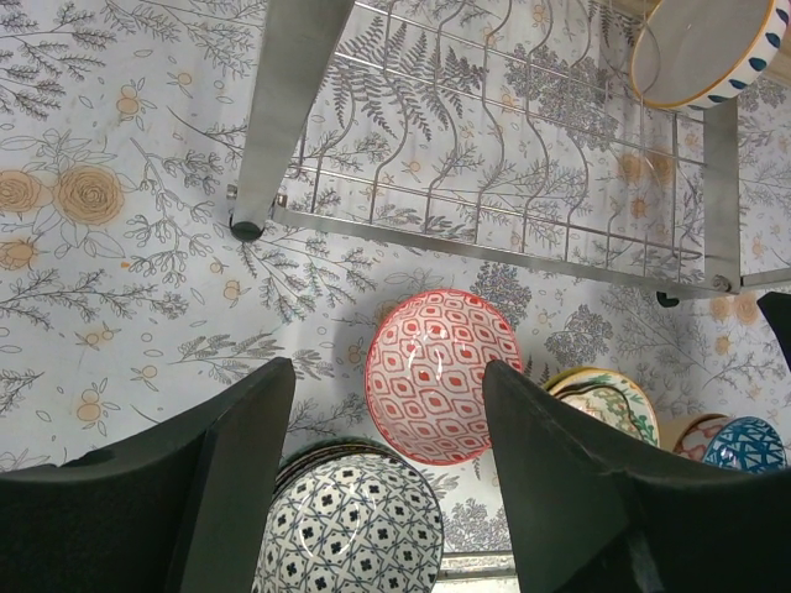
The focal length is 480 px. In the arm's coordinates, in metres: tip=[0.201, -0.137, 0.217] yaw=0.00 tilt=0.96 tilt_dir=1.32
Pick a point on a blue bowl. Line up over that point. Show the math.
Blue bowl: at (748, 445)
Spot straight below the gripper: (292, 340)
Offset right in the image ≈ 0.340 m
Offset up in the image ≈ -0.083 m
Image right, in the arm's axes = (cos(yaw), sin(yaw)) = (cos(0.00), sin(0.00)) = (1.000, 0.000)
Image up, in the arm's axes = (-sin(yaw), cos(yaw)) = (0.000, 1.000)
Move = offset right × image right + offset up × image up = 0.340 × (1.000, 0.000) + (-0.083) × (0.000, 1.000) = (0.340, -0.083) m
New position = tip + move = (0.201, -0.137) + (0.340, -0.083) = (0.541, -0.220) m
Length of the move = √(0.340² + (-0.083)²) = 0.350 m
Lined up to begin with (within 0.02 m)? 0.350 ≥ 0.02, so no
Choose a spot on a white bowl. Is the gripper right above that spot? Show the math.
White bowl: at (701, 50)
Spot straight below the gripper: (292, 340)
Offset right in the image ≈ 0.299 m
Offset up in the image ≈ 0.226 m
Image right, in the arm's axes = (cos(yaw), sin(yaw)) = (cos(0.00), sin(0.00)) = (1.000, 0.000)
Image up, in the arm's axes = (-sin(yaw), cos(yaw)) = (0.000, 1.000)
Move = offset right × image right + offset up × image up = 0.299 × (1.000, 0.000) + 0.226 × (0.000, 1.000) = (0.299, 0.226) m
New position = tip + move = (0.201, -0.137) + (0.299, 0.226) = (0.500, 0.089) m
Length of the move = √(0.299² + 0.226²) = 0.375 m
Lined up (within 0.02 m)? 0.375 ≥ 0.02, so no
